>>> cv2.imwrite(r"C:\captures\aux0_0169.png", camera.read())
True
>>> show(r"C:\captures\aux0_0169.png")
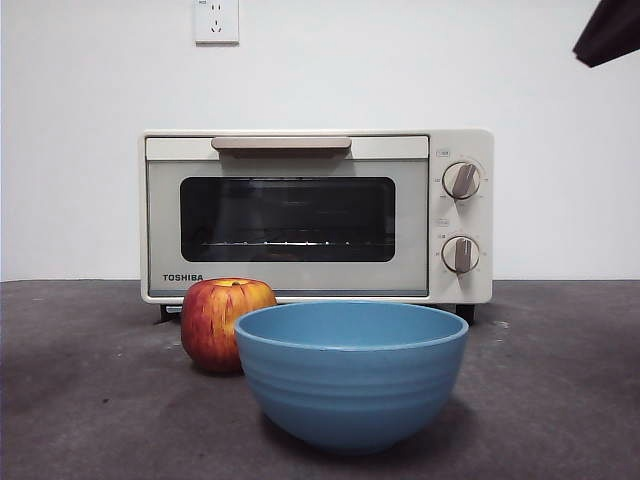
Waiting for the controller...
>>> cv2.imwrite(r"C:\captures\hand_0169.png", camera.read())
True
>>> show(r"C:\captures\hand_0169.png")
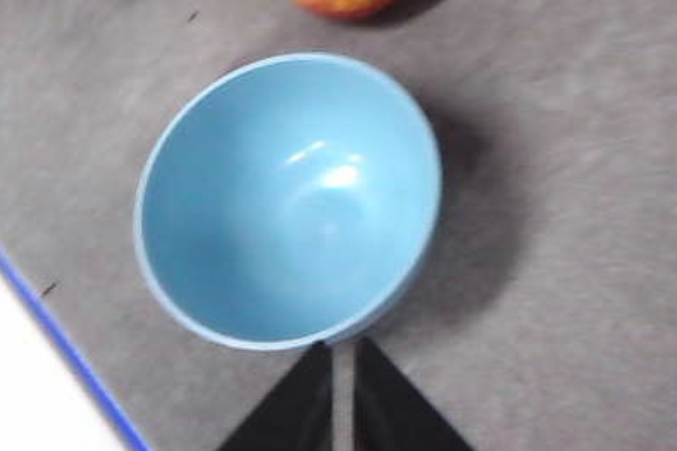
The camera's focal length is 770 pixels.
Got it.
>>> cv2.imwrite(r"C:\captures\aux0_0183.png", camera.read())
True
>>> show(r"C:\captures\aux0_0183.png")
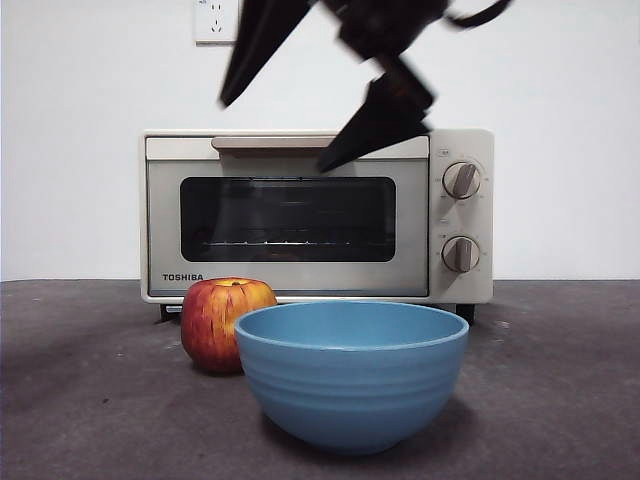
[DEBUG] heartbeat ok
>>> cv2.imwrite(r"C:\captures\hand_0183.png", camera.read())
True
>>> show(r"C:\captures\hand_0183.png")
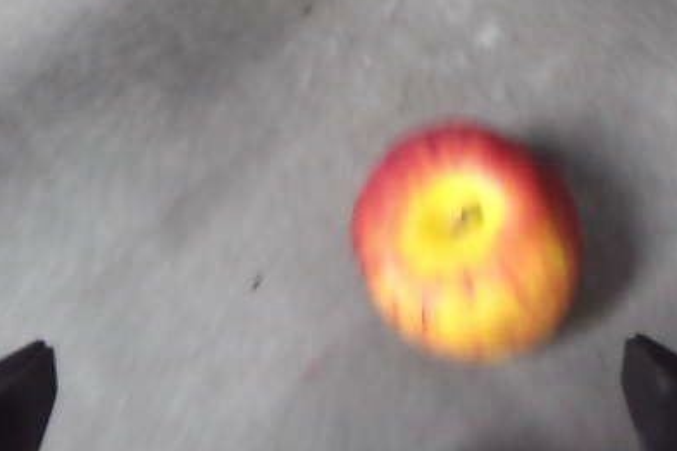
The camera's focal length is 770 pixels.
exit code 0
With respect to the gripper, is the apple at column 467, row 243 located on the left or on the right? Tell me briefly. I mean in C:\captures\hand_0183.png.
Right!
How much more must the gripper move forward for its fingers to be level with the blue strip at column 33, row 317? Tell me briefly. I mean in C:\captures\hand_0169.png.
Something like 8.4 in.
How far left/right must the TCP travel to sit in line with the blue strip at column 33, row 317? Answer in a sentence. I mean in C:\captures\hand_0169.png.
I'd say 5.6 in to the left.
